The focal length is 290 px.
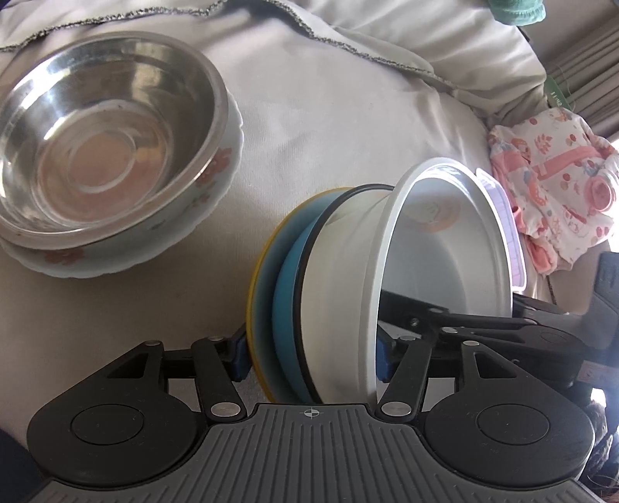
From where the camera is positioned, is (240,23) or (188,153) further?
(240,23)

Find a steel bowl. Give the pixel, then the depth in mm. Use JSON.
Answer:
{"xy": [105, 143], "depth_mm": 157}

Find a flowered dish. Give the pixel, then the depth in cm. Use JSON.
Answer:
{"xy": [217, 182], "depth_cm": 15.2}

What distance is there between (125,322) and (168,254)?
5.0 cm

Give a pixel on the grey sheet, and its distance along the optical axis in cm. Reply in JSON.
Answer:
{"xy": [348, 97], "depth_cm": 30.9}

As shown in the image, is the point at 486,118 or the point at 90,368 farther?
the point at 486,118

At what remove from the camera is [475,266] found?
0.530ft

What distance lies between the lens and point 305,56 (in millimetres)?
303

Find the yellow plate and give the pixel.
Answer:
[257, 310]

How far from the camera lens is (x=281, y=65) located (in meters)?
0.27

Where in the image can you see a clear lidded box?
(511,240)

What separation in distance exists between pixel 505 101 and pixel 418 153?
509 mm

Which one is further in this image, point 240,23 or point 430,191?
point 240,23

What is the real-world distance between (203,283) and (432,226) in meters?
0.14

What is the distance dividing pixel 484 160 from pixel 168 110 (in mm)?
550

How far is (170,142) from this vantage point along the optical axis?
0.589 feet

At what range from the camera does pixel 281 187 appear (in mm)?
220

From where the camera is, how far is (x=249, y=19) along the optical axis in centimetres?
27.7

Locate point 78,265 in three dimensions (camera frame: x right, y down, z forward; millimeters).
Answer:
(-110, 4, 104)

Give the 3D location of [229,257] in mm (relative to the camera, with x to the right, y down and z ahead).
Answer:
(-54, 1, 184)

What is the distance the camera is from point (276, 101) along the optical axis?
24.8 centimetres

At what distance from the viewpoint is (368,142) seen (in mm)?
295

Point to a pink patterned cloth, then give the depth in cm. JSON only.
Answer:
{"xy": [549, 174], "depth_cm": 50.0}
